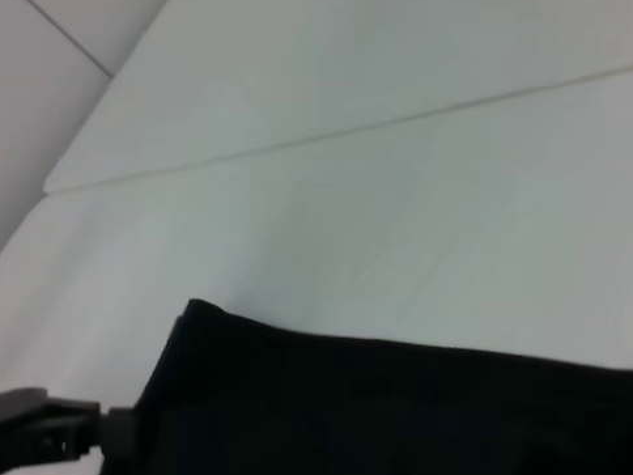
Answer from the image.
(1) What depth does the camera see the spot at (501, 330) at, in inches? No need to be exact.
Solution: Maybe 13 in.
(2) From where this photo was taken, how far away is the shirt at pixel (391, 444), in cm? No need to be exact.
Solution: Its depth is about 31 cm.
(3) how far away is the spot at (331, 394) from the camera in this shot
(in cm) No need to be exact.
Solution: I'd estimate 37 cm.
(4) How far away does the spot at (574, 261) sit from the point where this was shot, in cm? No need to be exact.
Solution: Estimated at 33 cm.
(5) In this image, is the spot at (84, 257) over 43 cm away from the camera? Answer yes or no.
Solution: yes
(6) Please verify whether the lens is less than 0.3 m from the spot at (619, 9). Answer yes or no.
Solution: no
